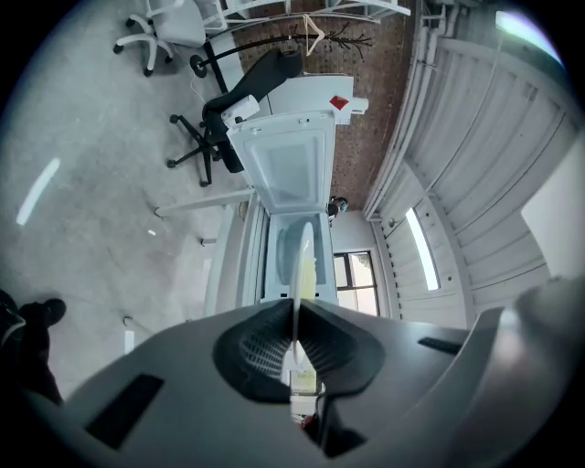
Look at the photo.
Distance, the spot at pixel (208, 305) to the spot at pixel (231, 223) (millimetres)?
The distance is about 373 millimeters.

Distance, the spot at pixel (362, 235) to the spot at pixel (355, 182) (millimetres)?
The distance is about 1371 millimeters.

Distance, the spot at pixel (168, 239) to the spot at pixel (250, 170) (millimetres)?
The distance is about 873 millimeters.

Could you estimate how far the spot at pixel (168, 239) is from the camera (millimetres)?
It's roughly 746 millimeters from the lens.

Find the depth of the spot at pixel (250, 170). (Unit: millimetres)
341 millimeters or so.

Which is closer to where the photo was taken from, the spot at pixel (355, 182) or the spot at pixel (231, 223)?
The spot at pixel (231, 223) sits closer.

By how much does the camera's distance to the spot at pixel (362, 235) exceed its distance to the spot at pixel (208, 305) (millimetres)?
Looks like 2900 millimeters.

